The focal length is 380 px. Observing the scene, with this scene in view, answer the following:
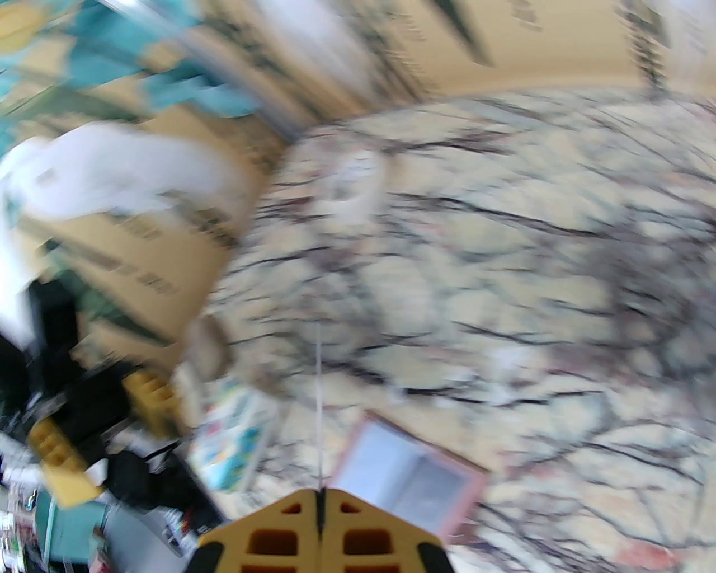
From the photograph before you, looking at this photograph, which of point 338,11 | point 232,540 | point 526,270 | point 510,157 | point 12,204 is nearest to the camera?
point 232,540

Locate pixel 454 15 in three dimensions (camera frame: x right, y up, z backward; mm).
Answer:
(180, 375, -380)

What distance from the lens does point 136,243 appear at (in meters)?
0.69

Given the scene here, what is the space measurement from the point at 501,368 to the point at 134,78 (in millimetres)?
819

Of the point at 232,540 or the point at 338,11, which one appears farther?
the point at 338,11

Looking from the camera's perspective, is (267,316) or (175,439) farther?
(267,316)

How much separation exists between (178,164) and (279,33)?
345 mm

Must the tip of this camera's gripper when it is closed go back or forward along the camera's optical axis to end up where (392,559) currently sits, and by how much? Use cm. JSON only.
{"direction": "back", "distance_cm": 3.6}

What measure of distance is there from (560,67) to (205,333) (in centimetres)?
70.6

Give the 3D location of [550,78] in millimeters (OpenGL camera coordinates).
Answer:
(320, 296, -383)

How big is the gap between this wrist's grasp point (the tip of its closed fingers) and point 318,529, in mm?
25

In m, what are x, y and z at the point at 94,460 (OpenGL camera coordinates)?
(-0.181, -0.135, -0.230)

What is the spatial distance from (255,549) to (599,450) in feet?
0.91

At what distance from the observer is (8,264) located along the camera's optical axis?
1.707 feet

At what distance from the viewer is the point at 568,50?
0.32 m

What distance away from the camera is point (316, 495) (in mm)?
80

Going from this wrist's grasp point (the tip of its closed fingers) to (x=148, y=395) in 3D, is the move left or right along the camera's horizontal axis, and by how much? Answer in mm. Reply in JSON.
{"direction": "left", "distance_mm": 129}

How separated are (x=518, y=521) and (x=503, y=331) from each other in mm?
175

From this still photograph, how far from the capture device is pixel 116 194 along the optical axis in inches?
25.56

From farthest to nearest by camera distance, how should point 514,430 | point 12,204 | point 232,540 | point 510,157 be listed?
point 12,204
point 510,157
point 514,430
point 232,540

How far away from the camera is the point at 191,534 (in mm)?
450

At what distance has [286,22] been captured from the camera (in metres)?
0.53

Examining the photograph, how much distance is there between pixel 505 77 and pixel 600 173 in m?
0.24

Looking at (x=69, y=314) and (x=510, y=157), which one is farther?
(x=510, y=157)

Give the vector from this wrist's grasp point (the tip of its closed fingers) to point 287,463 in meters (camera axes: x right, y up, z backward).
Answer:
(-0.046, -0.161, -0.328)

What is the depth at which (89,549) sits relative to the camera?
24.59 inches

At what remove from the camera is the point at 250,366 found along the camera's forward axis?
1.813 ft
